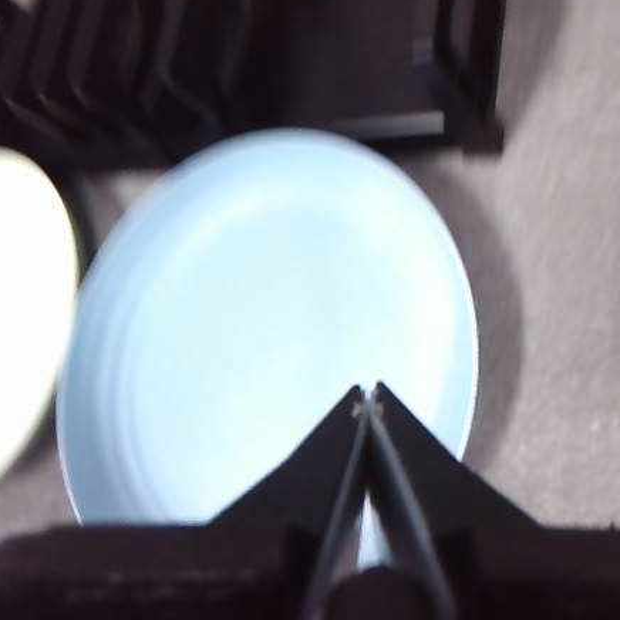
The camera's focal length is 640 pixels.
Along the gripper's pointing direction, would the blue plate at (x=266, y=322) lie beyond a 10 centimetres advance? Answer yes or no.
Yes
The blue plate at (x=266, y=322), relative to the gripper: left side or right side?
Left
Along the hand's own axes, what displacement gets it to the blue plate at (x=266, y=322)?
4.7 centimetres to the left; 5.3 centimetres down; 15.2 centimetres forward
